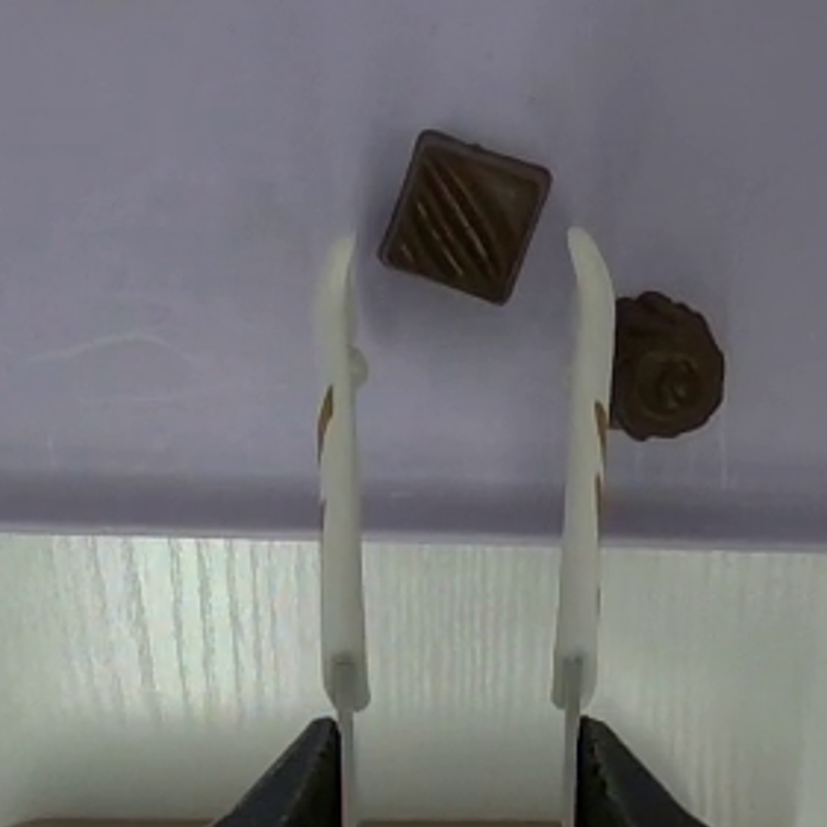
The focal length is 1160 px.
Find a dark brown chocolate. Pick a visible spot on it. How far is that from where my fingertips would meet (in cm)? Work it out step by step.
Where the fingertips would meet: pixel (456, 743), depth ≈ 14.9 cm
Dark brown chocolate: pixel (466, 210), depth ≈ 21.3 cm
Forward = object depth − fingertip depth = 21.3 − 14.9 = 6.4 cm
Right of the fingertips ≈ 0.1 cm
Down from the fingertips ≈ -9.0 cm
Straight-line distance = √(forward² + right² + down²) = √(6.4² + 0.1² + (-9.0)²) = 11.0 cm
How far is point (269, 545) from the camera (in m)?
0.252
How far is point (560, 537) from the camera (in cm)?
24.7
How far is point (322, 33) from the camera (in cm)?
21.4
